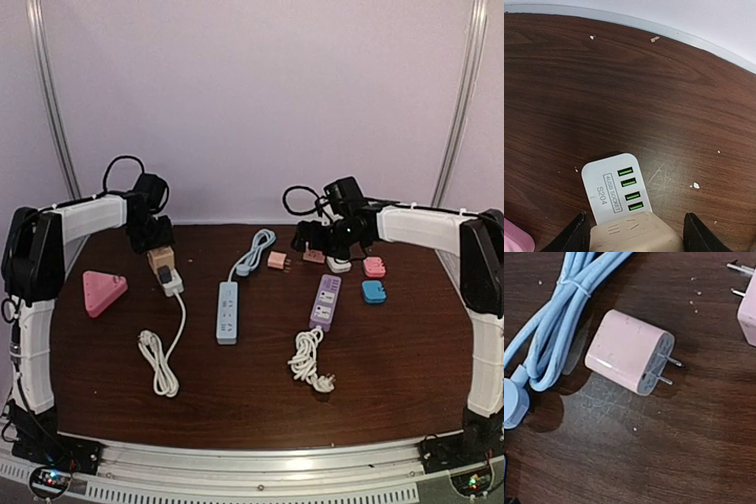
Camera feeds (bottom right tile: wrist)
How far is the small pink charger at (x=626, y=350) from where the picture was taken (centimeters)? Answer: 19.8 cm
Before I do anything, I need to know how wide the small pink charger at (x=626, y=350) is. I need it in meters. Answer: 0.049 m
